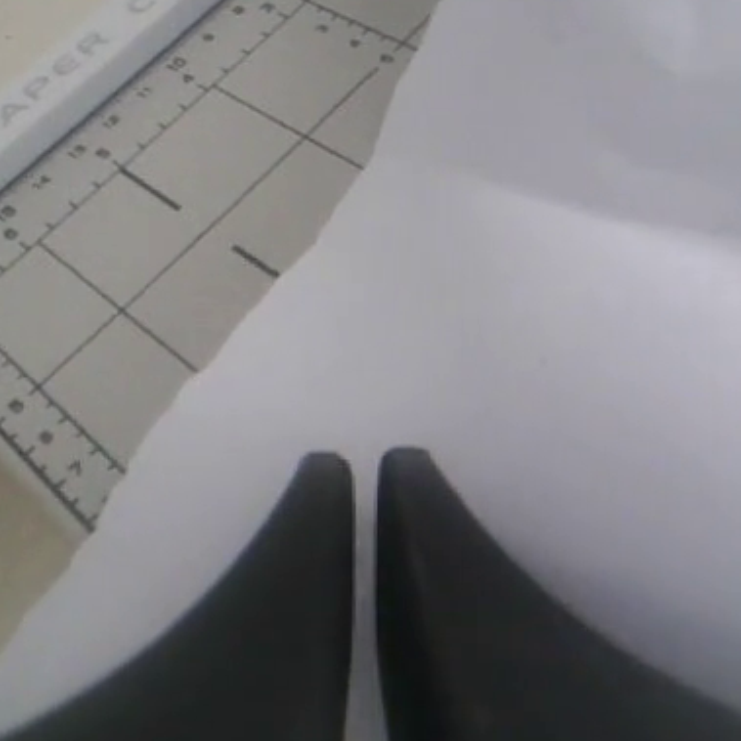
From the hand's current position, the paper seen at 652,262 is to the right.
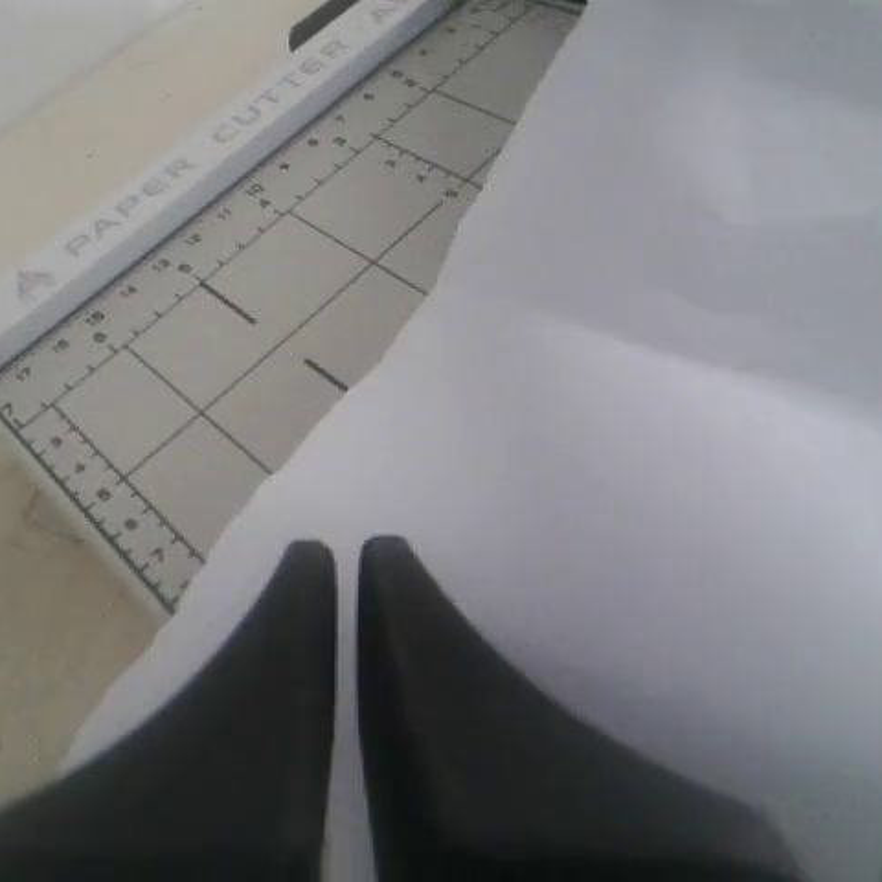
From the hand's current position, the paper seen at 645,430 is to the right.
